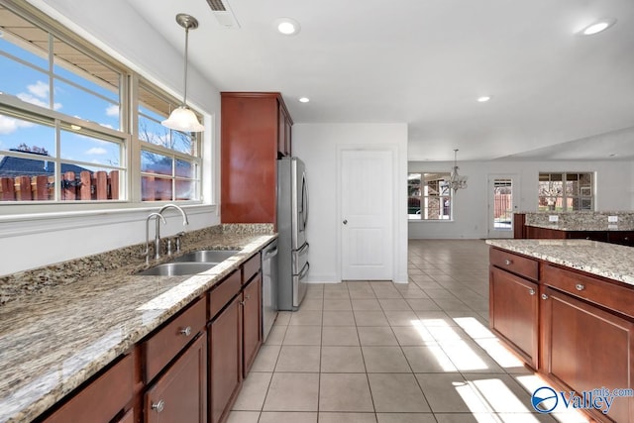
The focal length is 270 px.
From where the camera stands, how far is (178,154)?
7.95ft

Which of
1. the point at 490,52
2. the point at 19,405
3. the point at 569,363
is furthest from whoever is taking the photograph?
the point at 490,52

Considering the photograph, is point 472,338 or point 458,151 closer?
point 472,338

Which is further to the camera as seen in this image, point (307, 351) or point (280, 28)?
point (307, 351)

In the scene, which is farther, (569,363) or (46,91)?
(569,363)

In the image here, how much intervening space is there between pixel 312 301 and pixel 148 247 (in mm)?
2101

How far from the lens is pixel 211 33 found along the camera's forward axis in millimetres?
1919

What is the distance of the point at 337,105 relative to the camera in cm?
331

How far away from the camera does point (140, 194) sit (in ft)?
6.28

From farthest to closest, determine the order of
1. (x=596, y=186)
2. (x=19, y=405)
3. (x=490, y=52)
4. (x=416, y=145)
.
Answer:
(x=596, y=186)
(x=416, y=145)
(x=490, y=52)
(x=19, y=405)

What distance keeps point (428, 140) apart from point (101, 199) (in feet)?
17.5

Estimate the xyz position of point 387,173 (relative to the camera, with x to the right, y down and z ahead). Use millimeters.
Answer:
(1076, -572, 4082)

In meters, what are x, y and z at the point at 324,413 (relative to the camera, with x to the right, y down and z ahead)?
(0.04, 1.19, 1.58)

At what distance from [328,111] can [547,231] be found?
3.71m

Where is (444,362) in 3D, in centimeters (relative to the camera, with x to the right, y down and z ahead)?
(98, 116, 207)

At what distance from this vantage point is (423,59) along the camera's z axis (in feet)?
7.45

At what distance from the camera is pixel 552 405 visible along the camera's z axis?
1.62m

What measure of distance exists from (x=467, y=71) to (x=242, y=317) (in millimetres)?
2808

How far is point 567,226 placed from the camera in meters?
3.97

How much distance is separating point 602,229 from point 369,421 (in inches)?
183

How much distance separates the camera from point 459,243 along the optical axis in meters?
7.82

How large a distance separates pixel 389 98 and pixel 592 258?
2.32 m

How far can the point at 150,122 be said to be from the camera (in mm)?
2088
